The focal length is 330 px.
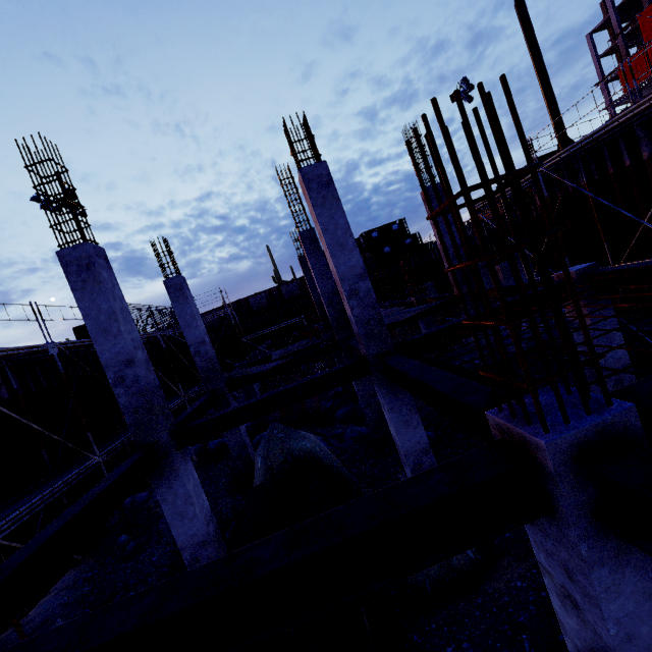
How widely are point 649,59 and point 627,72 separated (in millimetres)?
6267

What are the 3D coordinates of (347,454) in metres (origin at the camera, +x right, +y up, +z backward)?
(0.81, -4.74, -11.99)

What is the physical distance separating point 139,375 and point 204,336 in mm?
5089

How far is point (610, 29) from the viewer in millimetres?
51688

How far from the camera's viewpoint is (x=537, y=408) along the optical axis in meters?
1.96

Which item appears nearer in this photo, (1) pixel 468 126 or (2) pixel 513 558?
(1) pixel 468 126

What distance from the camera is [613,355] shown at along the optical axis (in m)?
7.37

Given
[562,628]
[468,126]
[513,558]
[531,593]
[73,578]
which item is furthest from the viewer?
[73,578]

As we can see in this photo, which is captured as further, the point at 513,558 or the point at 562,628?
the point at 513,558

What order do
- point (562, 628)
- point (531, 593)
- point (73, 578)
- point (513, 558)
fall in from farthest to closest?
1. point (73, 578)
2. point (513, 558)
3. point (531, 593)
4. point (562, 628)

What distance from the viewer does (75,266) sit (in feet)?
20.8

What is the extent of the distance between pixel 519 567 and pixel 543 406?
555 cm

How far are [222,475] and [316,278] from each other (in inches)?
336

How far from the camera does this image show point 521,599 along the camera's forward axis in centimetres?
512

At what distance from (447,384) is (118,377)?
6.15 metres

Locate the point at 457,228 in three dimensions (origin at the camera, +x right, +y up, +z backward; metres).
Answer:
(0.95, 0.70, -2.34)

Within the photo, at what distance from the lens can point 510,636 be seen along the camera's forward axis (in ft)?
15.4

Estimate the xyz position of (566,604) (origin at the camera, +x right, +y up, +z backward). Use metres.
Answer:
(1.74, -2.01, -2.36)

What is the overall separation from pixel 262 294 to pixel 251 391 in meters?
23.1

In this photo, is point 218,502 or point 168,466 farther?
point 218,502

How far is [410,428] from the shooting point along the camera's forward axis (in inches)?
276

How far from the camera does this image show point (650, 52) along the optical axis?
143 feet

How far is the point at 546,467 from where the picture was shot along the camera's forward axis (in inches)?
77.5
